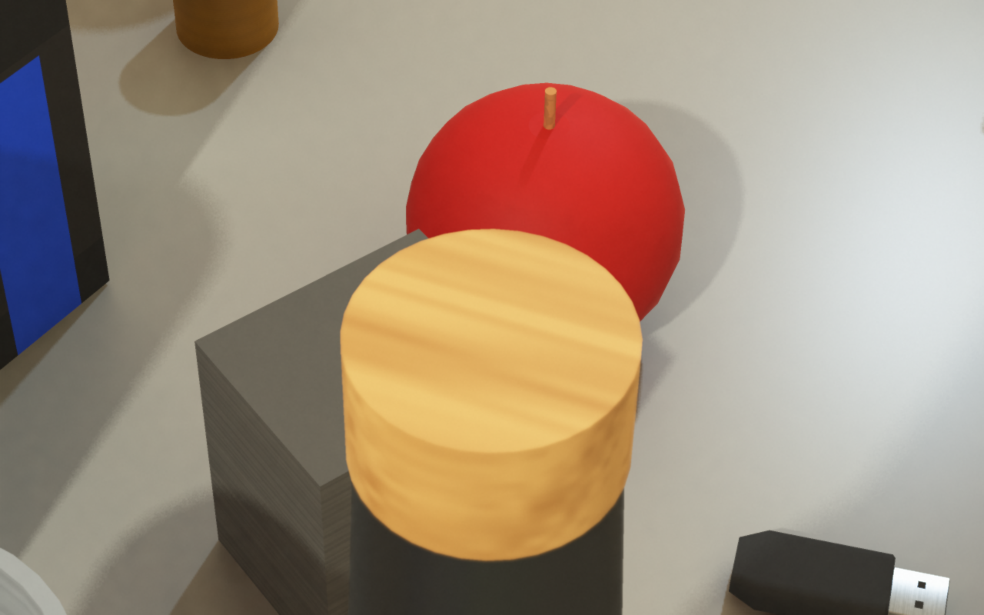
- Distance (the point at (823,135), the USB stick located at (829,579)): 149 mm
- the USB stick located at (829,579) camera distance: 481 mm
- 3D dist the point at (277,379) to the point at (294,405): 8 mm
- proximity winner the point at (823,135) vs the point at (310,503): the point at (310,503)
